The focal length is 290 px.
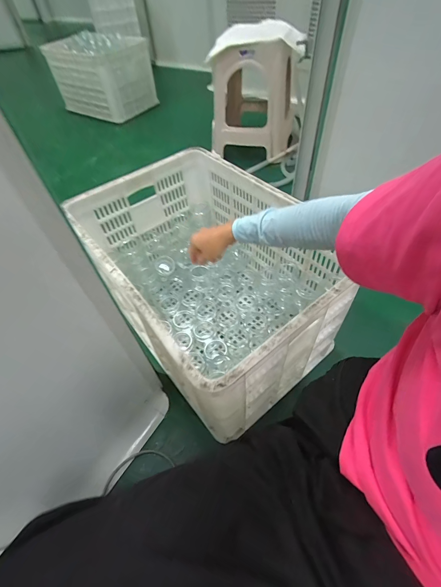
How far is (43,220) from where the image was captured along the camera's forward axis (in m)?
0.32

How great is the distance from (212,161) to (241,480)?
74.1 centimetres

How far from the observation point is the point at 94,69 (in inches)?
62.06

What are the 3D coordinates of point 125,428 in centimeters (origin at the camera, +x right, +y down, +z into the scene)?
(-22.5, 32.0, 67.7)

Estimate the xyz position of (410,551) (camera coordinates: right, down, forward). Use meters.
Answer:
(0.158, 0.215, 0.238)

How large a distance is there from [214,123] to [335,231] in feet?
4.37

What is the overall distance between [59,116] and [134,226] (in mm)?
1690

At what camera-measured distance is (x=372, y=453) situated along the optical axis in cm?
27.7

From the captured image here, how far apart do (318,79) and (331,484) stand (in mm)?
1077

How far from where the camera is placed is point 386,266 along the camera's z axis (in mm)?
214

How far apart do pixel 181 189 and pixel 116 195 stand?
20.6 centimetres

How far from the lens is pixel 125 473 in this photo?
628 millimetres

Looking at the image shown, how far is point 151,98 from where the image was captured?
181.5 cm

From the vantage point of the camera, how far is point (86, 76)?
5.405 ft

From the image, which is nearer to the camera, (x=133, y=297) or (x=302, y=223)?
(x=302, y=223)

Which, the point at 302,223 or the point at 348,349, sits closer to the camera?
the point at 302,223

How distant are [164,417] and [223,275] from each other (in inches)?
18.79

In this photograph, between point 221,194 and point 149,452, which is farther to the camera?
point 221,194

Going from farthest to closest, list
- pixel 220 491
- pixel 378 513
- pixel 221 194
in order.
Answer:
pixel 221 194 → pixel 220 491 → pixel 378 513

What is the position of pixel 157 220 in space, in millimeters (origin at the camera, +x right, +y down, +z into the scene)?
(-196, -226, 884)

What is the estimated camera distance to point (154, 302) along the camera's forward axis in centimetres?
88.5

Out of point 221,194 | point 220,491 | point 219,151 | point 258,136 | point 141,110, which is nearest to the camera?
point 220,491

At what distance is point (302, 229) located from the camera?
0.39 meters
